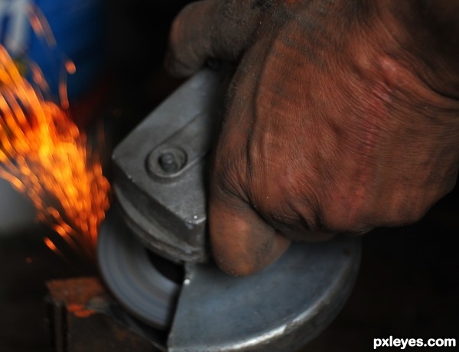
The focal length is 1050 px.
> How far back from the lens is the grinding disc in inches? Round it.
About 18 inches.
